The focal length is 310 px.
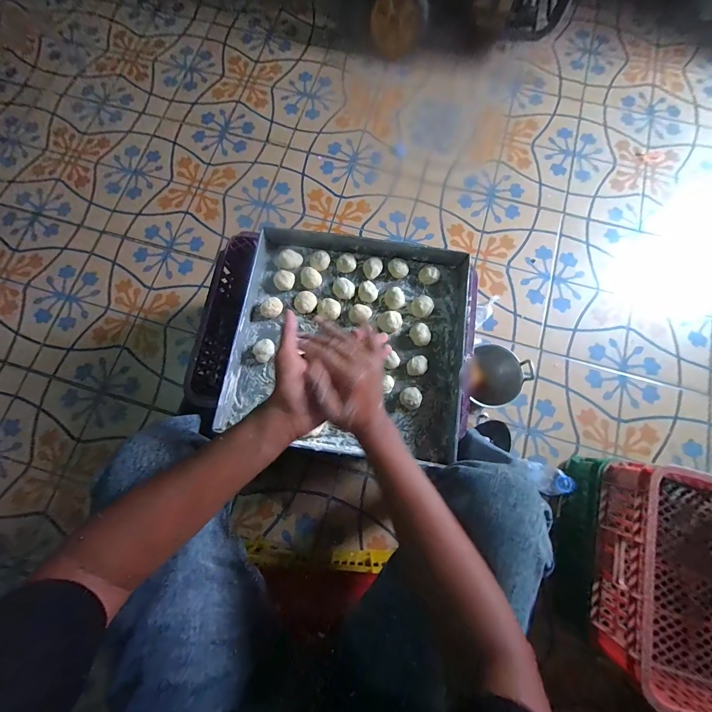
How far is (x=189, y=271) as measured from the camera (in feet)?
3.308

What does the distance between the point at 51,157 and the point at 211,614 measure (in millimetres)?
1520

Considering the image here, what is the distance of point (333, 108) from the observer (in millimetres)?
1160

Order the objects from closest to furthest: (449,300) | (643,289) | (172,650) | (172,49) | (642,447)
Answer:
1. (172,650)
2. (449,300)
3. (642,447)
4. (643,289)
5. (172,49)

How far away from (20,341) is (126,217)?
510mm

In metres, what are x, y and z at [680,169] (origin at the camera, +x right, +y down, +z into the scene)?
(1.150, -0.659, 1.098)

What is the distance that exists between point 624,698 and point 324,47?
2.185 meters

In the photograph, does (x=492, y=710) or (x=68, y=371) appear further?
(x=68, y=371)

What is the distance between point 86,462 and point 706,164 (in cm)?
230.3

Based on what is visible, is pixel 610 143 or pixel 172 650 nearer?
pixel 172 650

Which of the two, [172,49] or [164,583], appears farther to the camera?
[172,49]

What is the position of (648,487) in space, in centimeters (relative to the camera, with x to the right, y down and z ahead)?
(57.9, 26.1, 61.5)

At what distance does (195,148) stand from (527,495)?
1.377 meters

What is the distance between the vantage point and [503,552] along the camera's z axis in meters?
0.348

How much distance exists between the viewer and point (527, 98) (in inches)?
45.26

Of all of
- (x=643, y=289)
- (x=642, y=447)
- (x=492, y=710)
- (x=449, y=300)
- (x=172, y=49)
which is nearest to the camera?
(x=492, y=710)

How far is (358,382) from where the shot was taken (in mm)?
350

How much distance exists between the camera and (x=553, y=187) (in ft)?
3.528

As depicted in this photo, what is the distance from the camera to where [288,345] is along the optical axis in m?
0.352

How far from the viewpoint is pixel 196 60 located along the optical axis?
1.166 m

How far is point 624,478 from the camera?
686 millimetres

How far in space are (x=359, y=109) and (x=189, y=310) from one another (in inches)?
38.01

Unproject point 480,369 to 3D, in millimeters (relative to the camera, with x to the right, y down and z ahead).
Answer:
(348, 38, 871)
